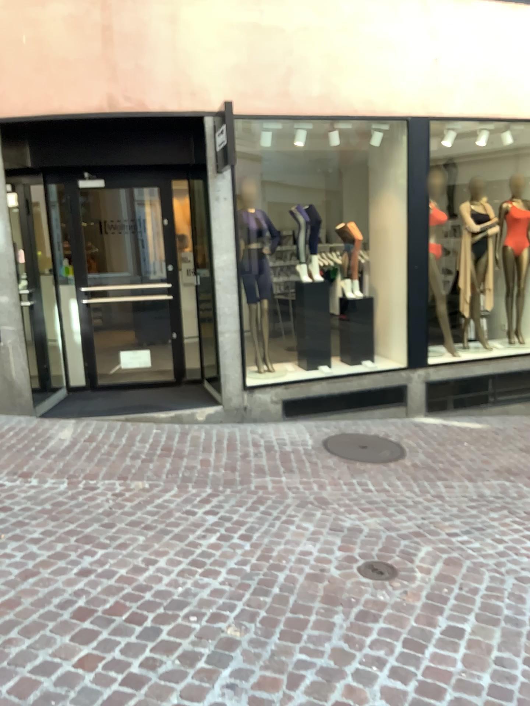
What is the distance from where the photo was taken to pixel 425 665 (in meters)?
2.20

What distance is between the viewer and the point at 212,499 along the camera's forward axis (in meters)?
3.81

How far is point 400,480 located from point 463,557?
128cm

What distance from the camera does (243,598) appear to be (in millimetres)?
2609

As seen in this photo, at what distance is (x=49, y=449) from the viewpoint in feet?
15.0

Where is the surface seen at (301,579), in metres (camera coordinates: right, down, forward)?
(0.16, 1.08, 2.81)

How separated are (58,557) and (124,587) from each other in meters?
0.47

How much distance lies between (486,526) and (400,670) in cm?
162

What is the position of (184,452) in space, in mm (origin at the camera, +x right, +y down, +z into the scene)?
(-654, 817, 4793)

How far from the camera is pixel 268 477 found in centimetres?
430

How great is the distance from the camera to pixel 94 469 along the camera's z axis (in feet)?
13.9

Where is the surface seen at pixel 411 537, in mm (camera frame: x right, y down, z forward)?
(815, 1049, 3338)

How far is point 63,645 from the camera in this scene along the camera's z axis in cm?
223

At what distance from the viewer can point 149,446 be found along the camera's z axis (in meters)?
4.86

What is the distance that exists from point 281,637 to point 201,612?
0.36 metres

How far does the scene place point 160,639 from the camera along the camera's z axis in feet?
7.48
